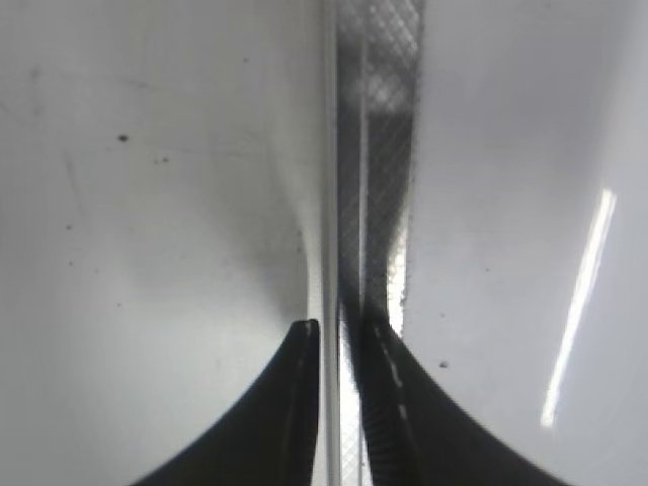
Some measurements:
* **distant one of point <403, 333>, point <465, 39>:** point <403, 333>
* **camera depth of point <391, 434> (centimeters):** 8
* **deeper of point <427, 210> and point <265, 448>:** point <427, 210>
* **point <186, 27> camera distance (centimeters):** 7
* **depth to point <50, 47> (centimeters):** 8
